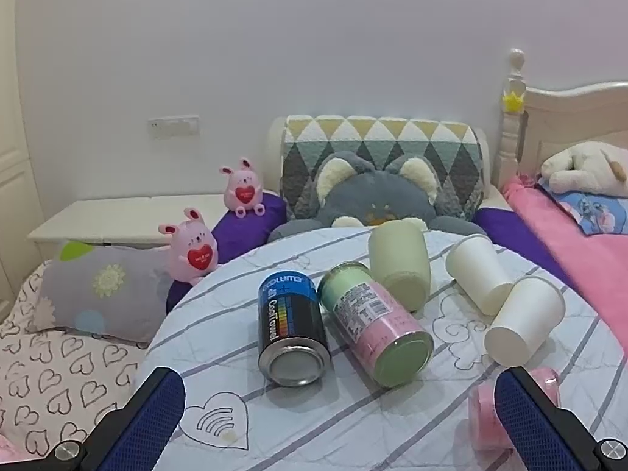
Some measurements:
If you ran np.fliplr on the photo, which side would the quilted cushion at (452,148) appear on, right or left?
left
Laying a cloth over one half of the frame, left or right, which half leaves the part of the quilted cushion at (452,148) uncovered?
left
